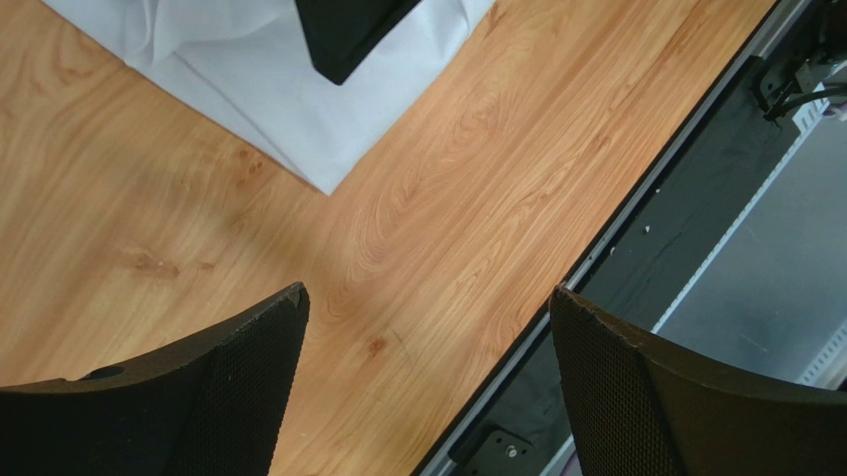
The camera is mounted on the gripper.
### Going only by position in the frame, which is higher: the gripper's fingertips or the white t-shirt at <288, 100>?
The white t-shirt at <288, 100> is higher in the frame.

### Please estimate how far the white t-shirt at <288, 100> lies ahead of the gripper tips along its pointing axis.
Roughly 16 cm ahead of the tips.

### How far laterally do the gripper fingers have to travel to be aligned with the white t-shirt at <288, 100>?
That's 9 cm left.

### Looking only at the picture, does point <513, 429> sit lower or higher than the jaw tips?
Point <513, 429> is lower in the picture.

